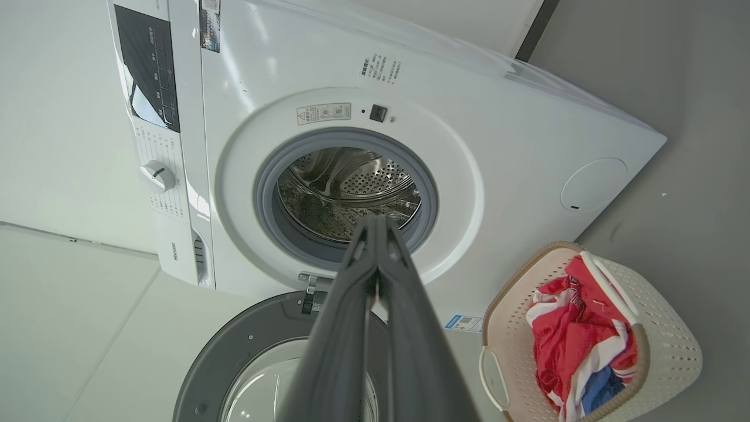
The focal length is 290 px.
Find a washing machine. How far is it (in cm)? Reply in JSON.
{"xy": [324, 116], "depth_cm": 42.8}
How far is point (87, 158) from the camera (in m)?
1.08
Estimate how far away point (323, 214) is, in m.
0.93
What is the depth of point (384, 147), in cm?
45.6
